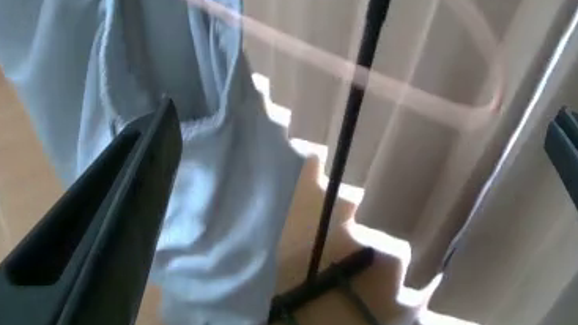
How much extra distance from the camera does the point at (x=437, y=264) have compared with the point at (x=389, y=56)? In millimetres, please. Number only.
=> 186
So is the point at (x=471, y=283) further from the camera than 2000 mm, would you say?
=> nope
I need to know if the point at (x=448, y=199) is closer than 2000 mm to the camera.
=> yep
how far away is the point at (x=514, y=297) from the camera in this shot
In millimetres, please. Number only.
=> 1045
